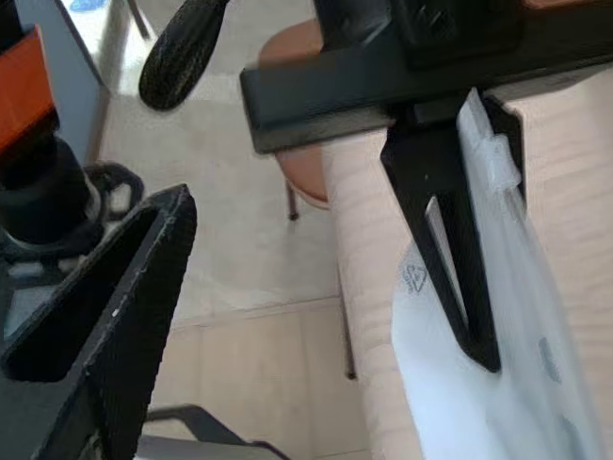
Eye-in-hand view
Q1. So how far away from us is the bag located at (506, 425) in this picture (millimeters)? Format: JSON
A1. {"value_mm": 160}

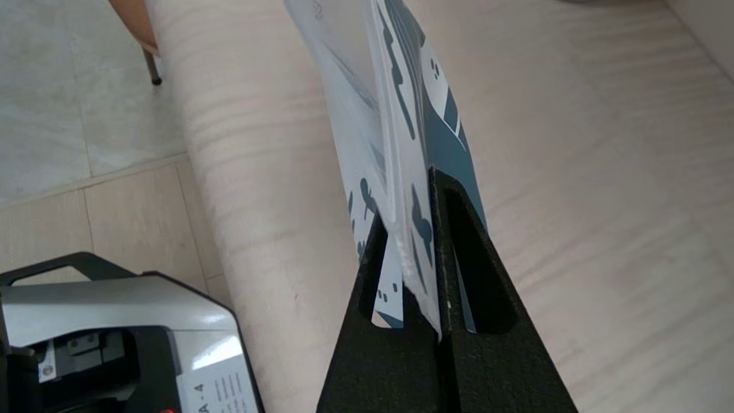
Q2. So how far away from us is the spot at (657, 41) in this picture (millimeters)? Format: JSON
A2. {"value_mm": 339}

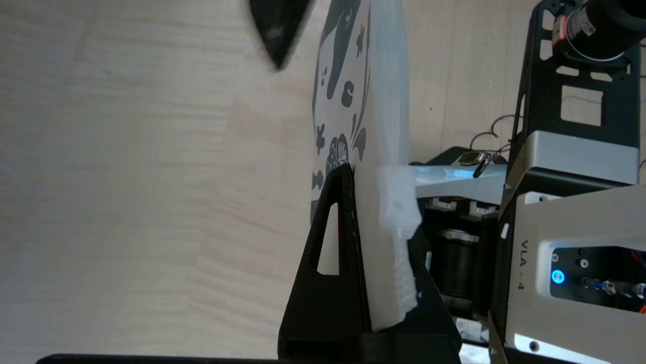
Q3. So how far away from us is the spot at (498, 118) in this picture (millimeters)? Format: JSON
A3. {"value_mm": 1087}

